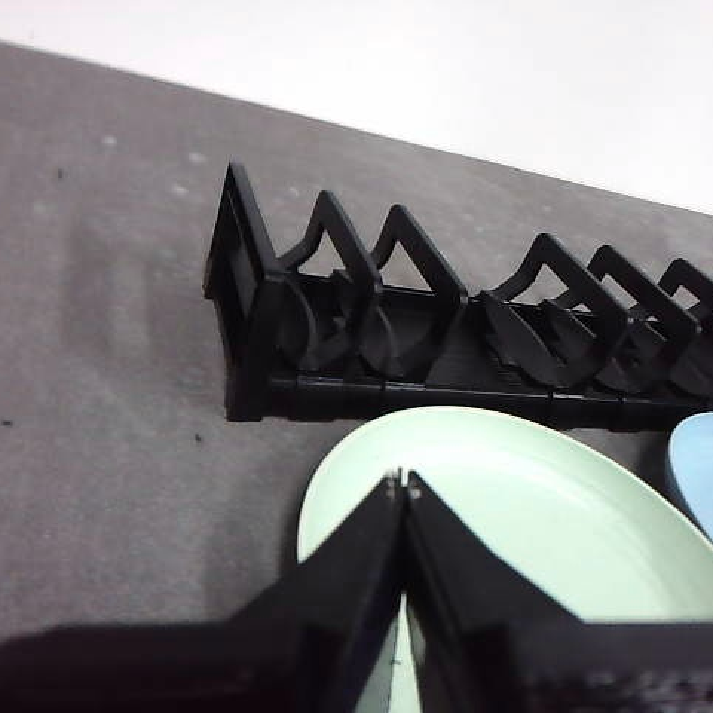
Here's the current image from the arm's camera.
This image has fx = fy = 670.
How far are you from the green plate near <539, 520>? Measure from the fingertips. Tell me briefly. Answer: 0.208 m away.
Is the fingertip distance to the plate rack near <510, 334> shorter than 0.2 m? True or false? Answer: False
